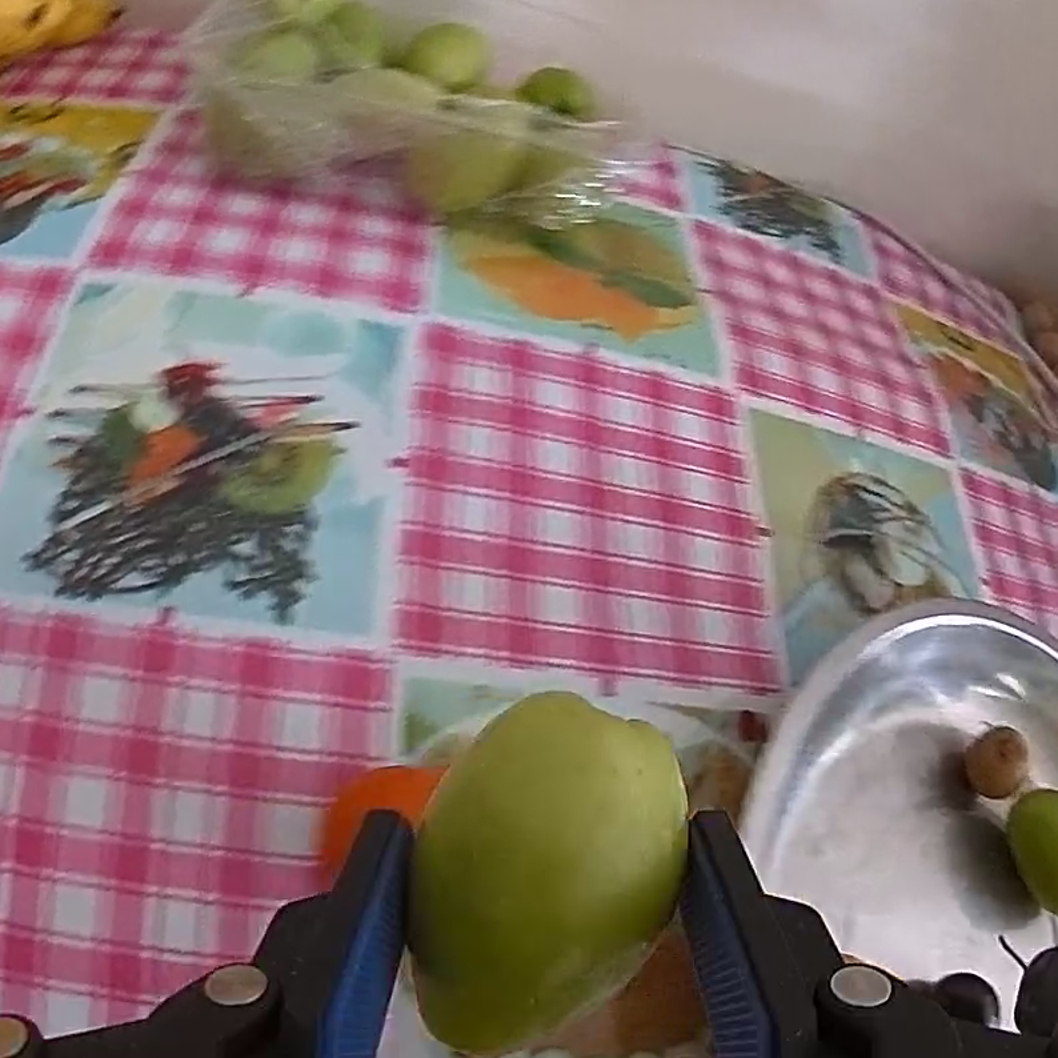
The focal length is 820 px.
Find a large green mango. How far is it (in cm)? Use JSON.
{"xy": [550, 861], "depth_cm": 10.2}
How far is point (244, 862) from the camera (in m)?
0.18
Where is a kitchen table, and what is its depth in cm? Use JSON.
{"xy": [151, 770], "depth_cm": 18.2}
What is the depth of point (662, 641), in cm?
24.8
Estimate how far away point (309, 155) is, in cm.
26.1
